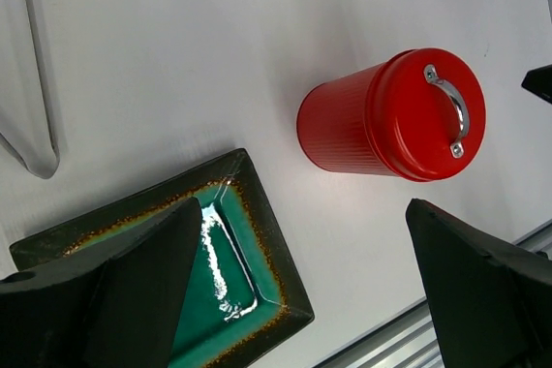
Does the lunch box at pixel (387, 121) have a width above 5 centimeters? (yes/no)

Yes

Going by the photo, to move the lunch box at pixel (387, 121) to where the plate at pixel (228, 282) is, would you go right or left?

Left

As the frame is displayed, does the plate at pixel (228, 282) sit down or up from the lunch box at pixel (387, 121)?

Down

